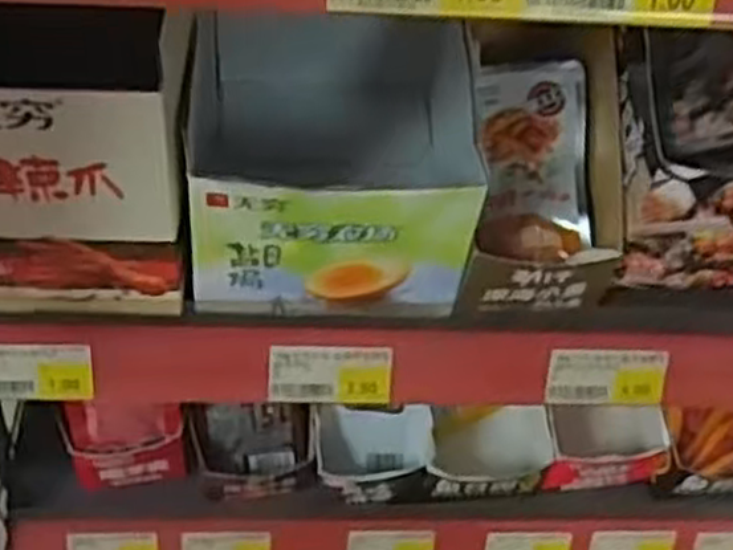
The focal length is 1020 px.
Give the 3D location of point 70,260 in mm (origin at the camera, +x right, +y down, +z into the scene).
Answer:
(-132, -6, 452)

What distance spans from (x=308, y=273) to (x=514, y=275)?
0.096 meters

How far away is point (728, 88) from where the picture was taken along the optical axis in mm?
466

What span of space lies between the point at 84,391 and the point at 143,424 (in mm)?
151

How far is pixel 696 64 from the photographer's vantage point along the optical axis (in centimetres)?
47.8

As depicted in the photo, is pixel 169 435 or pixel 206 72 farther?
pixel 169 435

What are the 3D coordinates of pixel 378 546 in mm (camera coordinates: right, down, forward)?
(8, 193, 727)

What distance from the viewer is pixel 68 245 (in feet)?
1.469

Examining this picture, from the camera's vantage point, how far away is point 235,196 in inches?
16.65

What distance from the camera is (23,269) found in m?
0.461

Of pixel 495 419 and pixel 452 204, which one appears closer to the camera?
pixel 452 204

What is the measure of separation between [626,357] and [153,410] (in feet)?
0.970

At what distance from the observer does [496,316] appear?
0.502 m

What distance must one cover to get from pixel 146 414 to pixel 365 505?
0.164m

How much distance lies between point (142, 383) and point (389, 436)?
0.564 feet

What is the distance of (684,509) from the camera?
29.23 inches

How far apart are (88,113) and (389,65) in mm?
233

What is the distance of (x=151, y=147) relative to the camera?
398 mm

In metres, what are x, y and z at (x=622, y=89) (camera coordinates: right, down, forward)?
(0.123, -0.089, 0.495)

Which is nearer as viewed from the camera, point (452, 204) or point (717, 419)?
point (452, 204)

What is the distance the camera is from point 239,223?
1.436ft

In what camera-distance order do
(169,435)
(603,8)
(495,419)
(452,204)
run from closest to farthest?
(603,8)
(452,204)
(169,435)
(495,419)

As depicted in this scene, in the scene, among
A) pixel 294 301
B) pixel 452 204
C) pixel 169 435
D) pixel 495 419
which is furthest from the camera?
pixel 495 419
